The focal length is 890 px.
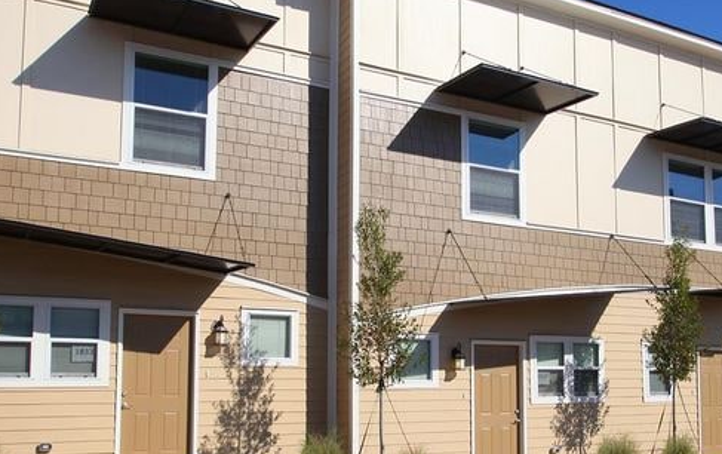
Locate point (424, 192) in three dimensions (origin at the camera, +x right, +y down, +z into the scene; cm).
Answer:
(102, -55, 1407)

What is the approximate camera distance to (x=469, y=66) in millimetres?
14924

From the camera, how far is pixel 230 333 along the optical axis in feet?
41.7

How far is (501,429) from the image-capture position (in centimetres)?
1454

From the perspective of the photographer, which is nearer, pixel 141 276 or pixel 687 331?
pixel 141 276

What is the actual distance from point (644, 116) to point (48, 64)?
1088 centimetres

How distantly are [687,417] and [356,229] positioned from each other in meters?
8.24

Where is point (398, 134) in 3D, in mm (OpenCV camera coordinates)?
(587, -1454, 13904)

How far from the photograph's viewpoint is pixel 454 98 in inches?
575

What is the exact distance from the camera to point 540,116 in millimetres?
15580

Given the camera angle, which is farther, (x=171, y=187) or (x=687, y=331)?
(x=687, y=331)

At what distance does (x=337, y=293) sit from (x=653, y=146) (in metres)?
7.60

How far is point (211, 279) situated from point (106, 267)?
1.46m

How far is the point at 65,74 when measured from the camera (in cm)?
1209

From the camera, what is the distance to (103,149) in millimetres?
12157

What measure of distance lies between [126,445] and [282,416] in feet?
7.29

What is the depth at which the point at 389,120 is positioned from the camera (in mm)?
13826

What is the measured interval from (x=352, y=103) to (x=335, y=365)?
156 inches

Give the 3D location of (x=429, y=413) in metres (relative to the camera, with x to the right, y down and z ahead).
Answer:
(1.06, 2.89, 13.67)

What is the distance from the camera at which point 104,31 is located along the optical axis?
12.4m
